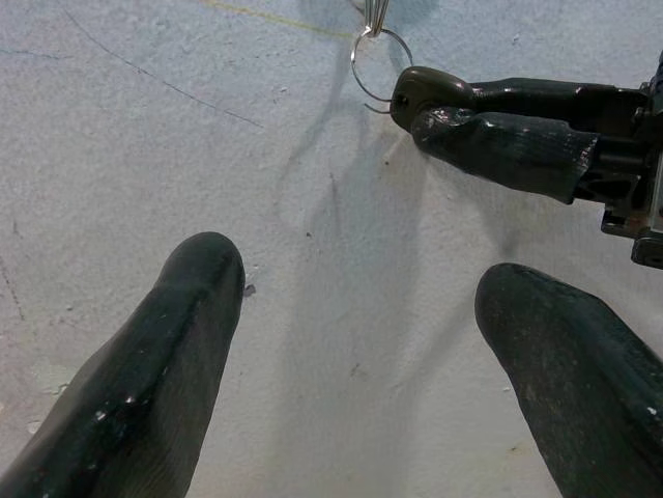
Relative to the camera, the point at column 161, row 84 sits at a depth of 17 cm.
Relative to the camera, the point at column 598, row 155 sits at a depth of 13 cm.
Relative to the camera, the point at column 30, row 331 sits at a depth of 21 cm.
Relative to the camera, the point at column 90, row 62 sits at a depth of 17 cm.
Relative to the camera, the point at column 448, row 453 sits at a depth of 29 cm.
